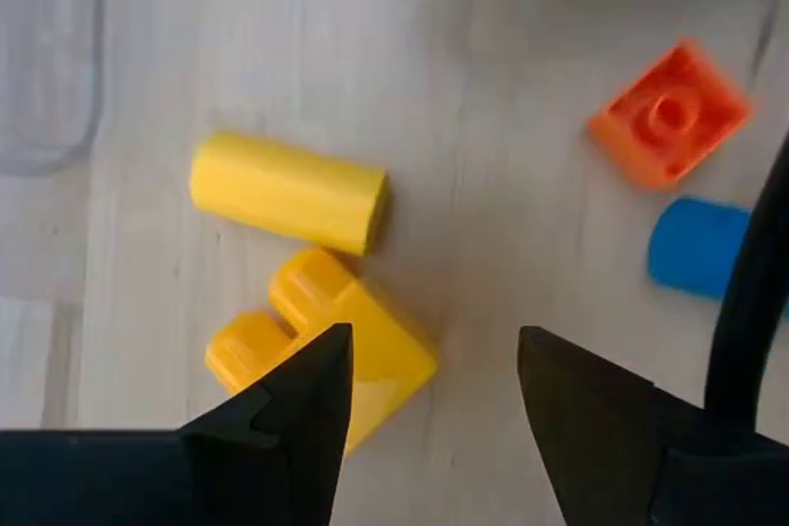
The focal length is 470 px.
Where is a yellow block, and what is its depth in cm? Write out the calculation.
Pixel: (309, 196)
Endpoints: (193, 163), (379, 214)
Size in pixels = sqrt((379 - 193)**2 + (214 - 163)**2) = 193 px
Real size ~ 6.5 cm
Distance from the camera = focal length * real size / size in pixels = 470 * 6.5 / 193 = 15.8 cm
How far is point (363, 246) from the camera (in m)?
0.157
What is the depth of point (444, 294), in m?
0.176
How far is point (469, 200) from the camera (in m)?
0.172
